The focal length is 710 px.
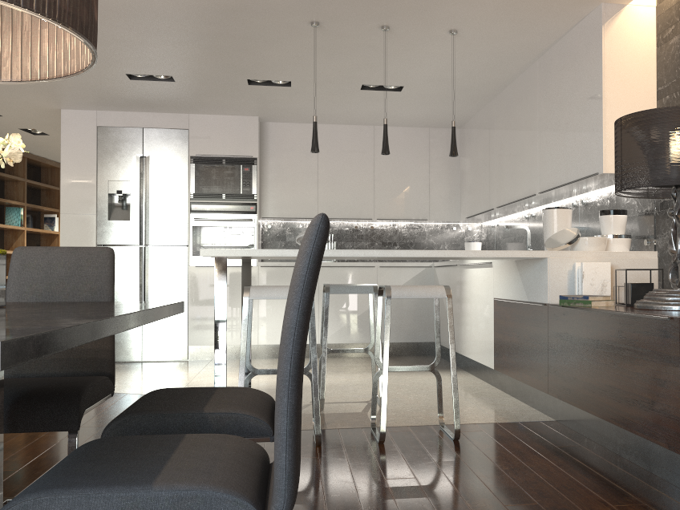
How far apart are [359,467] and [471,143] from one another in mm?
4816

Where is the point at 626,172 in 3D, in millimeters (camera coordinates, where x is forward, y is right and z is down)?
(3256, 1366, -398)

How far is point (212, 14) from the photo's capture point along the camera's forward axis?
15.0 ft

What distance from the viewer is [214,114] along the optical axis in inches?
290

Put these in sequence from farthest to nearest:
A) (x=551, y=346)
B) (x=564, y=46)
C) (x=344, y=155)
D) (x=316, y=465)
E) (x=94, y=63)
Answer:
1. (x=344, y=155)
2. (x=564, y=46)
3. (x=551, y=346)
4. (x=316, y=465)
5. (x=94, y=63)

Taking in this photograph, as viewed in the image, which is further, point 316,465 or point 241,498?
point 316,465

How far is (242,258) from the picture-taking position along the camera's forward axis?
4.42 meters

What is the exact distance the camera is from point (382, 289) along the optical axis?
3894 mm

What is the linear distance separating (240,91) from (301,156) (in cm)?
141

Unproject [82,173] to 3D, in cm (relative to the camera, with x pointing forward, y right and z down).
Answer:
(728, -253, -80)

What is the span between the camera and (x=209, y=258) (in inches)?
289

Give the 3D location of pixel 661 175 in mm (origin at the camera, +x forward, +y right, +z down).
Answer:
(3097, 1464, -366)

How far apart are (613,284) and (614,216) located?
0.48 meters

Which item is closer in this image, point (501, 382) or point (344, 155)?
point (501, 382)

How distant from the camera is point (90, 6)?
5.90ft

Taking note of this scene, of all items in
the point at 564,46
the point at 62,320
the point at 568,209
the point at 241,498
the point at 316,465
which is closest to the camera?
the point at 241,498

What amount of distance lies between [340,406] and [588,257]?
184 cm

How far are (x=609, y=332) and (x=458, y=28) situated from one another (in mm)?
2410

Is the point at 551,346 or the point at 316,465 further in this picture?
the point at 551,346

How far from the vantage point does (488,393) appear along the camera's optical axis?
5.02 metres

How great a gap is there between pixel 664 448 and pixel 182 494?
2280 mm

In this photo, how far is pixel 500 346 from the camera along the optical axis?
5.01 meters

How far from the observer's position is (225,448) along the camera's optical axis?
4.97ft
